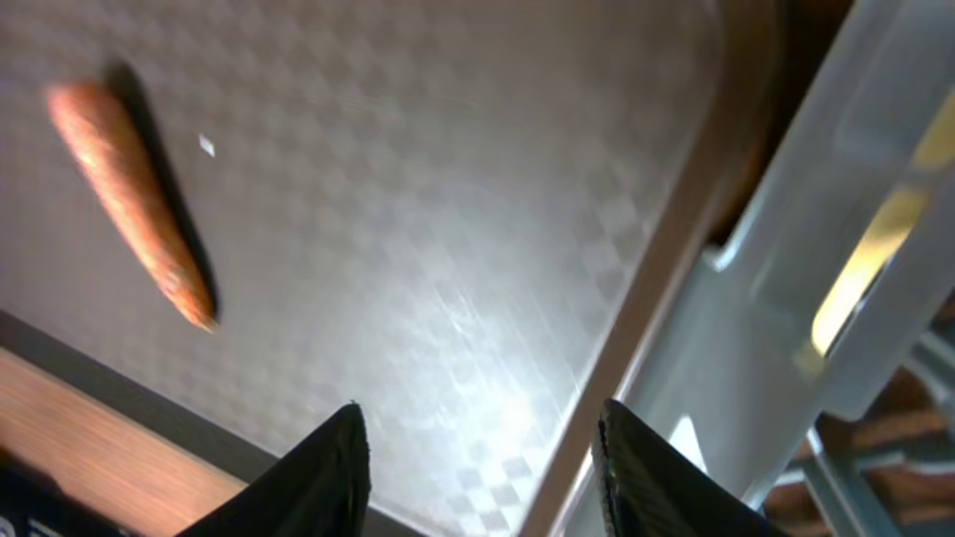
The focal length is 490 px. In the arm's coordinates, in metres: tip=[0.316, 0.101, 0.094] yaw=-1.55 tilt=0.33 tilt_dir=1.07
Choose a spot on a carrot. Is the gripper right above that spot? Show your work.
Carrot: at (87, 112)
Spot straight below the gripper: (549, 287)
Offset right in the image ≈ -0.204 m
Offset up in the image ≈ 0.067 m
Image right, in the arm's axes = (cos(yaw), sin(yaw)) = (cos(-1.55), sin(-1.55)) = (0.021, -1.000)
Image up, in the arm's axes = (-sin(yaw), cos(yaw)) = (1.000, 0.021)
Move = offset right * image right + offset up * image up = -0.204 * (0.021, -1.000) + 0.067 * (1.000, 0.021) = (0.063, 0.205) m
Goal = tip + move = (0.316, 0.101) + (0.063, 0.205) = (0.379, 0.306) m
Distance to move = sqrt(0.063^2 + 0.205^2) = 0.214 m
Lined up (within 0.02 m)? 0.214 >= 0.02, so no
